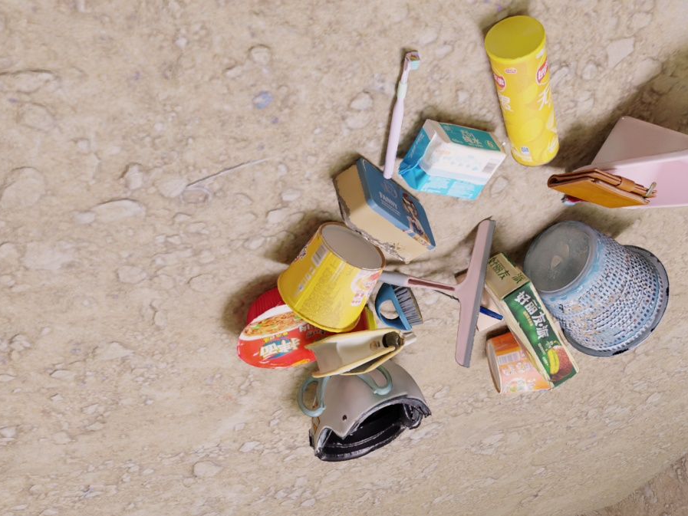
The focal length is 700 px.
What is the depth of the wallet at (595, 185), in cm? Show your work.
Edges: (548, 179), (653, 196)
Physical size ≈ 16.2 cm
Size in the image = sqrt((653 - 548)^2 + (196 - 179)^2) = 106 px
Depth = focal length * physical size / size in the image = 700 * 16.2 / 106 = 107.0 cm
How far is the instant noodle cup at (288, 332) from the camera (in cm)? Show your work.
Edges: (249, 307), (315, 359)
Physical size ≈ 13.6 cm
Size in the image = sqrt((315 - 249)^2 + (359 - 307)^2) = 84 px
Depth = focal length * physical size / size in the image = 700 * 13.6 / 84 = 113.3 cm
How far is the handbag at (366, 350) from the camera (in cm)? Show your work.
Edges: (307, 348), (414, 335)
Physical size ≈ 17.0 cm
Size in the image = sqrt((414 - 307)^2 + (348 - 335)^2) = 108 px
Depth = focal length * physical size / size in the image = 700 * 17.0 / 108 = 110.2 cm
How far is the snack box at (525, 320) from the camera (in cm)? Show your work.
Edges: (490, 258), (568, 379)
Physical size ≈ 25.0 cm
Size in the image = sqrt((568 - 490)^2 + (379 - 258)^2) = 144 px
Depth = focal length * physical size / size in the image = 700 * 25.0 / 144 = 121.5 cm
